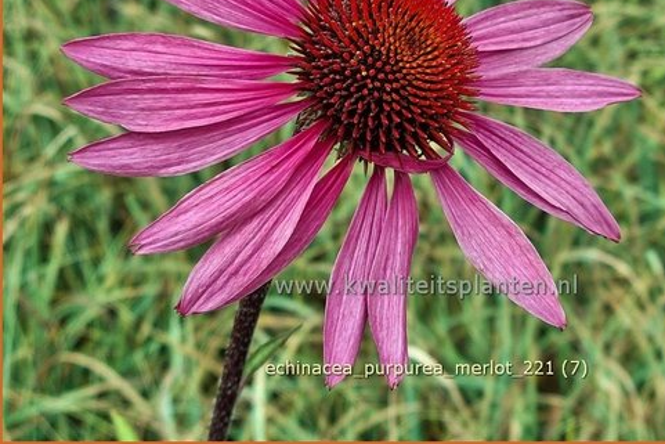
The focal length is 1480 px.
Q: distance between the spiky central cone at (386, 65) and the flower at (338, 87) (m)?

My estimate is 0.012 meters.

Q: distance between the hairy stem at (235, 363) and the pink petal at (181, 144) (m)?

My estimate is 0.044 meters.

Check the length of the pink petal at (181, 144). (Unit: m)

Estimated 0.042 meters.

